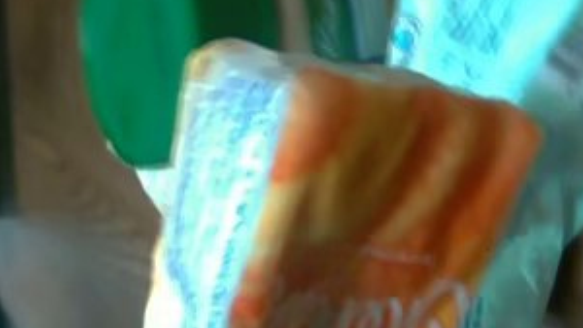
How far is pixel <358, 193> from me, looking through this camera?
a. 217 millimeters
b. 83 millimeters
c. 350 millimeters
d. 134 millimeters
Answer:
b. 83 millimeters
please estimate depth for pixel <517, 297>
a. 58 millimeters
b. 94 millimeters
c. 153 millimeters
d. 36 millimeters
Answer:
c. 153 millimeters
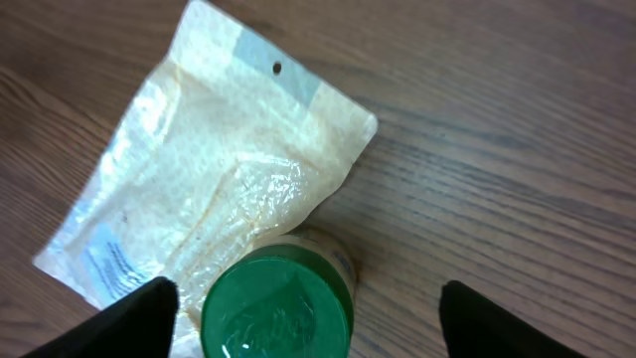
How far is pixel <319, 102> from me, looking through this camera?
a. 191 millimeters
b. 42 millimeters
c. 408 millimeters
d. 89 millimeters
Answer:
a. 191 millimeters
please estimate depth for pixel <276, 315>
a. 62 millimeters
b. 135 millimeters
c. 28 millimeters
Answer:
b. 135 millimeters
